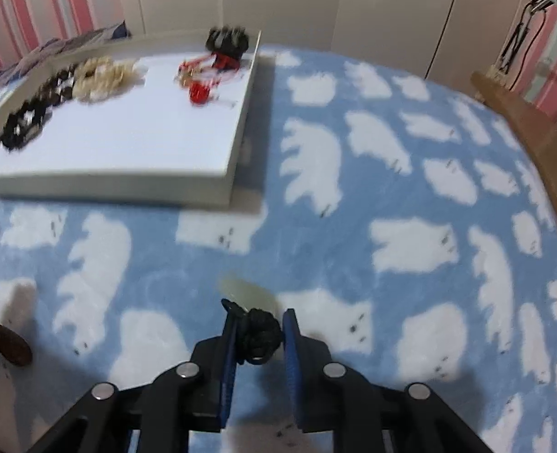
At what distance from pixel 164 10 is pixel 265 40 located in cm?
40.8

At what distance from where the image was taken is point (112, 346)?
13.1 centimetres

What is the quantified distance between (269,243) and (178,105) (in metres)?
0.17

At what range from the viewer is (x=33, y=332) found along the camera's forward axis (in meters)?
0.12

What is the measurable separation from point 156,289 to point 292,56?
31.2 cm

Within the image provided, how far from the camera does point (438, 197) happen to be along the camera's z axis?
209 mm

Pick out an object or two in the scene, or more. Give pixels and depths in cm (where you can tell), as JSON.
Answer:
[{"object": "cord knot", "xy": [259, 330]}, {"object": "stone pendant", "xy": [247, 293], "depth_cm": 13.9}]

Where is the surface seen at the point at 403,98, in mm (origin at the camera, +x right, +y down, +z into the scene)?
(148, -151, 283)

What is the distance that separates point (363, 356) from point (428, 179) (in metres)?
0.16

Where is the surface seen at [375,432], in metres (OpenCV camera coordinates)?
(0.023, 0.045, 0.048)

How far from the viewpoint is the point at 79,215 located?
17.2 cm

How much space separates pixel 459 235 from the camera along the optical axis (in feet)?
0.63

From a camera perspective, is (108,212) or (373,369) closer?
(373,369)

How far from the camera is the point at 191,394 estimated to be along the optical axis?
2.55 inches

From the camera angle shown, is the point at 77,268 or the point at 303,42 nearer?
the point at 77,268

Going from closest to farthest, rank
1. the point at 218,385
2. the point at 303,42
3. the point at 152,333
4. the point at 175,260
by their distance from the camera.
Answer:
1. the point at 218,385
2. the point at 152,333
3. the point at 175,260
4. the point at 303,42

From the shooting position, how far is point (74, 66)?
26.7 cm

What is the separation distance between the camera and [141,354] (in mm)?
132
